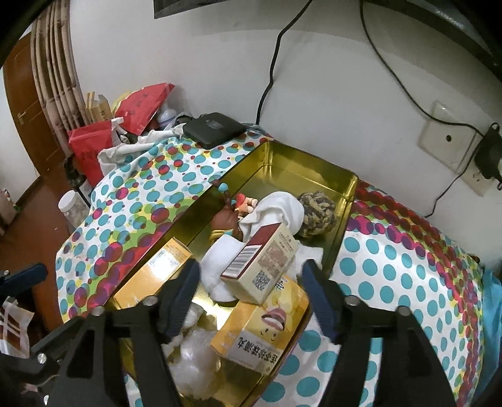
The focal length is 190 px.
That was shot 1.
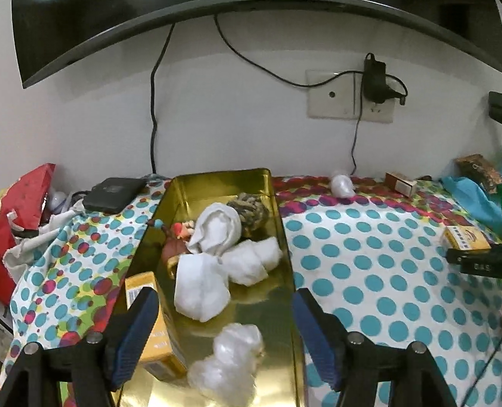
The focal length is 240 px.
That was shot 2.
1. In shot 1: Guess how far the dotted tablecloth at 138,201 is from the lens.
10.8in
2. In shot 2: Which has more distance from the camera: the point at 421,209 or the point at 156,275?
The point at 421,209
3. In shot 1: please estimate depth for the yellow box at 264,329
5.0in
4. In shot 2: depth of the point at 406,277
8.9in
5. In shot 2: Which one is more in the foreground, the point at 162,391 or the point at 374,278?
The point at 162,391
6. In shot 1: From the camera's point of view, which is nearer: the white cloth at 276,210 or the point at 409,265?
The white cloth at 276,210
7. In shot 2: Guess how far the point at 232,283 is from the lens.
9.4in
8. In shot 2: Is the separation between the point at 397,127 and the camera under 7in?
No
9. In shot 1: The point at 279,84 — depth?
11.4in
